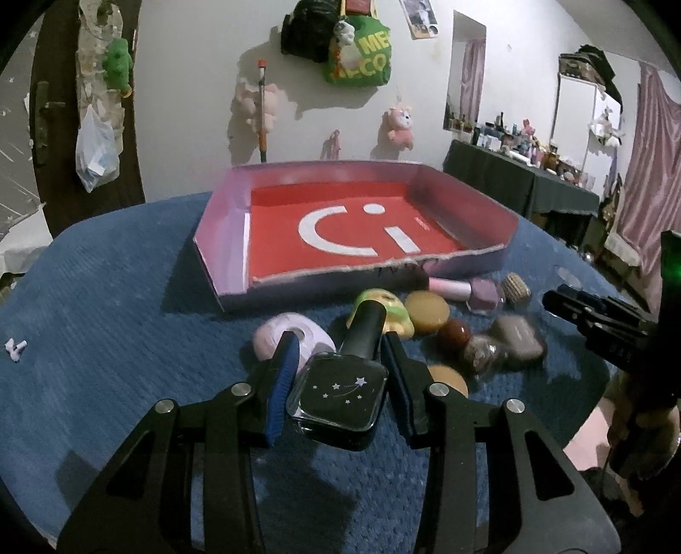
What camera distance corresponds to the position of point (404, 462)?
114 mm

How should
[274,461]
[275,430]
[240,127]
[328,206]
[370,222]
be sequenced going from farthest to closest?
[240,127]
[328,206]
[370,222]
[274,461]
[275,430]

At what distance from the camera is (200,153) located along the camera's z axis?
3.611 feet

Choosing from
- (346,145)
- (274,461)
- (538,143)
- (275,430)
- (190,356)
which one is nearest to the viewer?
(275,430)

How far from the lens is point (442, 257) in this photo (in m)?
0.215

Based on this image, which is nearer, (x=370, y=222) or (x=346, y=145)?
(x=370, y=222)

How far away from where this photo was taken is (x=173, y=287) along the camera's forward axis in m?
0.217

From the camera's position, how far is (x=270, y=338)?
15.4cm

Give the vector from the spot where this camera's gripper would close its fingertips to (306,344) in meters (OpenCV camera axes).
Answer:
(-0.019, 0.009, 0.023)

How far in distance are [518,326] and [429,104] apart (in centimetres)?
154.1

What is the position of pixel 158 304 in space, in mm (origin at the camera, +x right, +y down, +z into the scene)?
(-162, 30, 196)

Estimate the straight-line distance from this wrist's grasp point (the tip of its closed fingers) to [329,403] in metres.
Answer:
0.047

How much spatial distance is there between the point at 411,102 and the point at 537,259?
1324 mm

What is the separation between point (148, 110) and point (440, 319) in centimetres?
148.3

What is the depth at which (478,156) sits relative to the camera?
1.233m

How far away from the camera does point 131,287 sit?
210 mm

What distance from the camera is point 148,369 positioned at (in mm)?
144

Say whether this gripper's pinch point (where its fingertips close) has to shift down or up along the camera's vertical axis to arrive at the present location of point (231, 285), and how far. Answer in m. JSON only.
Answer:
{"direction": "up", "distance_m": 0.022}

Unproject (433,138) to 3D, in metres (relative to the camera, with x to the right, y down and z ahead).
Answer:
(0.582, -0.821, 1.394)

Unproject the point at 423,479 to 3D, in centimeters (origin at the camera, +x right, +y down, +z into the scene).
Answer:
(4.6, 11.3, 10.5)

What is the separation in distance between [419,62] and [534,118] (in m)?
1.221

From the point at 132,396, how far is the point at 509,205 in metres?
1.450

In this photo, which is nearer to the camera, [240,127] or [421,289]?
[421,289]

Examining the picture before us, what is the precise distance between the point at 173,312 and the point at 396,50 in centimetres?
155.0

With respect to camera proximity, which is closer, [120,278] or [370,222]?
[120,278]

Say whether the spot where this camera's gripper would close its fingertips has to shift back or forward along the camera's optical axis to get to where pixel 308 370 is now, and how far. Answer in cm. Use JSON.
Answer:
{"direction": "back", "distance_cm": 3.5}

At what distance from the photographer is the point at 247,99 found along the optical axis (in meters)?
0.964
